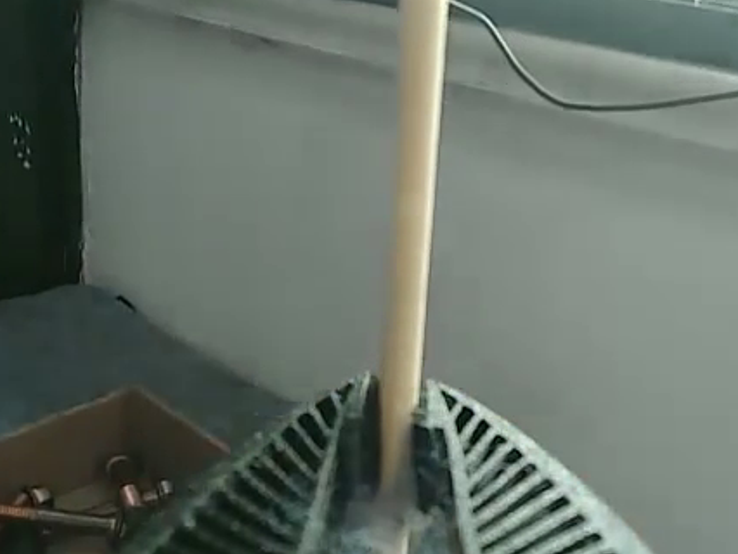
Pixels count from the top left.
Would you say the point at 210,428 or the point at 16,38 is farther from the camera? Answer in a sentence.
Between the point at 16,38 and the point at 210,428, the one that lies farther from the camera is the point at 16,38.

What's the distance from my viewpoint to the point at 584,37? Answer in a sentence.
From where the picture was taken, the point at 584,37 is about 322 mm away.

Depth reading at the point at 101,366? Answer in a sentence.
Along the camera's viewing axis, the point at 101,366 is 567 mm out.

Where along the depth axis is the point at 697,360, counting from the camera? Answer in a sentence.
The point at 697,360 is at a depth of 354 mm.

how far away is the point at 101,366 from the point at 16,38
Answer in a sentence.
A straight line from the point at 16,38 to the point at 101,366 would be 248 mm long.

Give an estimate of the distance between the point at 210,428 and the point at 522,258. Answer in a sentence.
The distance of the point at 210,428 from the point at 522,258 is about 235 mm.

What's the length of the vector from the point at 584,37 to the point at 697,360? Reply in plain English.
Straight-line distance, the point at 584,37 to the point at 697,360: 158 mm.

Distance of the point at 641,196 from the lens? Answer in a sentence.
Relative to the camera, the point at 641,196 sits at a depth of 353 mm.

